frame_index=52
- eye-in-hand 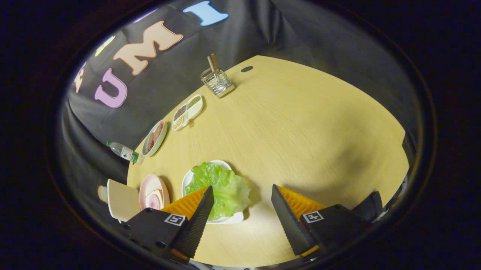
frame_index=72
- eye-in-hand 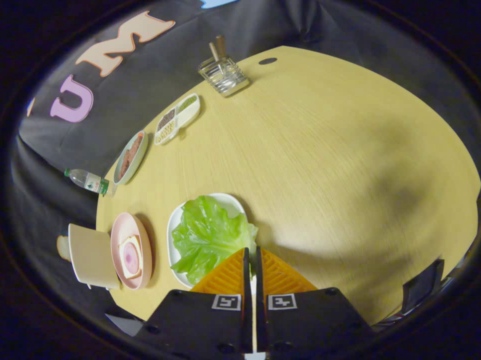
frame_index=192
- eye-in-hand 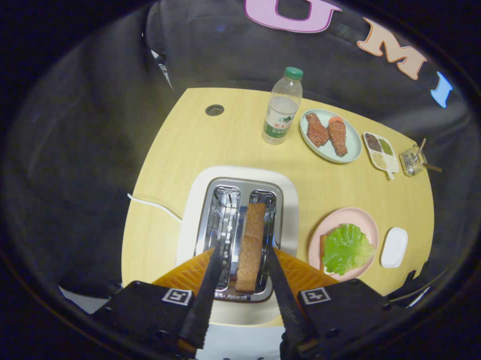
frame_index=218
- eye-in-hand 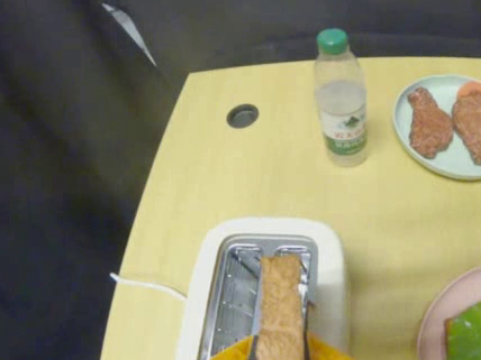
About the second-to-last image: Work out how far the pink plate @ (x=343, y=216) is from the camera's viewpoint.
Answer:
The camera is 31.3 centimeters from the pink plate @ (x=343, y=216).
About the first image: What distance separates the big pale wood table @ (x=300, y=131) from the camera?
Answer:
It's 19.8 centimeters away.
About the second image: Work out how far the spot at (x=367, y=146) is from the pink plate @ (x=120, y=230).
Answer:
About 51.8 centimeters, straight-line.
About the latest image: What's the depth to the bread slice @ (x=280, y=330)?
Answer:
It's roughly 11.2 centimeters from the lens.
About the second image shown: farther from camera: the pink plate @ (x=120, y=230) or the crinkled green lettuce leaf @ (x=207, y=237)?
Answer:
The more distant is the pink plate.
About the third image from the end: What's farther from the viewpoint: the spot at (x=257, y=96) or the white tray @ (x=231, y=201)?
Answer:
The spot at (x=257, y=96) is the farther one.
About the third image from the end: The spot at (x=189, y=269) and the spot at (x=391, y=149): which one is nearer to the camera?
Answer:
It's the spot at (x=391, y=149).
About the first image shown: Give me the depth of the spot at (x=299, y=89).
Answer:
I'd estimate 25.4 centimeters.
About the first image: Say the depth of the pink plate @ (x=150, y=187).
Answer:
30.1 centimeters from the camera.
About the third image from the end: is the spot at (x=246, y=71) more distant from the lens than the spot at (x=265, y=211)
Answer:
yes
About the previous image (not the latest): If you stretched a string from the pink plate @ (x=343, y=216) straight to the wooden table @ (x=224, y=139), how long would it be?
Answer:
About 36.0 centimeters apart.
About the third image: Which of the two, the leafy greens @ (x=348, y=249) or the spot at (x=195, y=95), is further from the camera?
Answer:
The spot at (x=195, y=95) is further.
